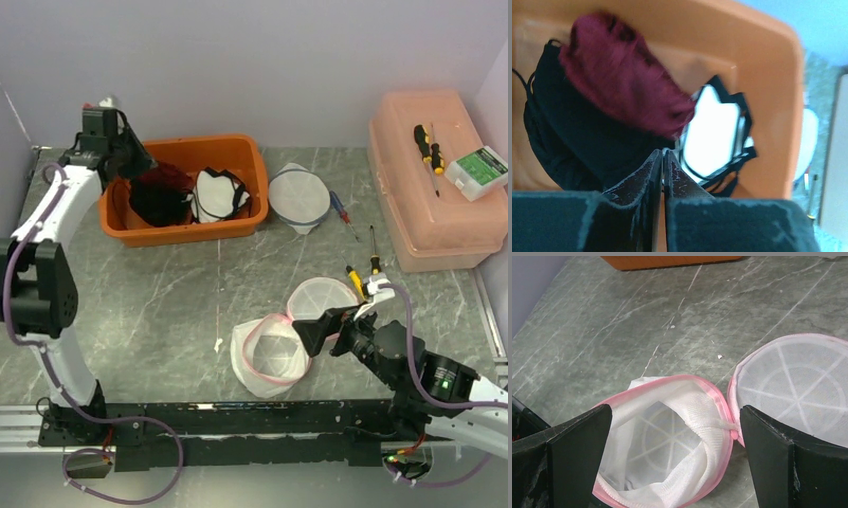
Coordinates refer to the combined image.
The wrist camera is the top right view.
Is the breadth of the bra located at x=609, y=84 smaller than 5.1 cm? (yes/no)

no

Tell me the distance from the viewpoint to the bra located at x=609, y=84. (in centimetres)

22.2 cm

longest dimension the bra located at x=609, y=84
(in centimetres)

15.1 cm

